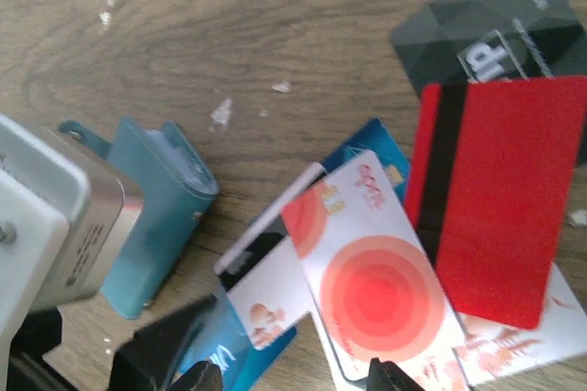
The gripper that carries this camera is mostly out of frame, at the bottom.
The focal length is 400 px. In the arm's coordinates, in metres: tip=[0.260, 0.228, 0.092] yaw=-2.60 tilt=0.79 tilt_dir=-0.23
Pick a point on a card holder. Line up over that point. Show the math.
Card holder: pixel (179, 186)
Where the gripper would land: (406, 341)
Gap right in the image: about -0.111 m
Gap up in the image: about 0.072 m
Image right, in the arm's axes = (cos(yaw), sin(yaw)) = (cos(-2.60), sin(-2.60)) = (-0.857, -0.516)
Image up, in the arm's axes = (-sin(yaw), cos(yaw)) = (0.516, -0.857)
Move = gap right * image right + gap up * image up = -0.111 * (-0.857, -0.516) + 0.072 * (0.516, -0.857) = (0.132, -0.004) m
Target = tip + move = (0.260, 0.228) + (0.132, -0.004) = (0.392, 0.224) m
Length of the move = sqrt(0.132^2 + (-0.004)^2) = 0.132 m
Already lined up (within 0.02 m)? 0.132 >= 0.02, so no
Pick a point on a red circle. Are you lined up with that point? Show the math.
Red circle: pixel (383, 298)
Where the gripper would land: (406, 341)
Gap right in the image: about -0.009 m
Gap up in the image: about 0.016 m
Image right, in the arm's axes = (cos(yaw), sin(yaw)) = (cos(-2.60), sin(-2.60)) = (-0.857, -0.516)
Image up, in the arm's axes = (-sin(yaw), cos(yaw)) = (0.516, -0.857)
Move = gap right * image right + gap up * image up = -0.009 * (-0.857, -0.516) + 0.016 * (0.516, -0.857) = (0.016, -0.009) m
Target = tip + move = (0.260, 0.228) + (0.016, -0.009) = (0.276, 0.219) m
Length of the move = sqrt(0.016^2 + (-0.009)^2) = 0.018 m
Lined up (within 0.02 m)? 0.018 < 0.02, so yes
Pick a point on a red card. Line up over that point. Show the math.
Red card: pixel (495, 151)
Where the gripper would land: (406, 341)
Gap right in the image: about 0.036 m
Gap up in the image: about 0.071 m
Image right, in the arm's axes = (cos(yaw), sin(yaw)) = (cos(-2.60), sin(-2.60)) = (-0.857, -0.516)
Image up, in the arm's axes = (-sin(yaw), cos(yaw)) = (0.516, -0.857)
Move = gap right * image right + gap up * image up = 0.036 * (-0.857, -0.516) + 0.071 * (0.516, -0.857) = (0.006, -0.079) m
Target = tip + move = (0.260, 0.228) + (0.006, -0.079) = (0.266, 0.149) m
Length of the move = sqrt(0.006^2 + (-0.079)^2) = 0.079 m
Already lined up (within 0.02 m)? 0.079 >= 0.02, so no
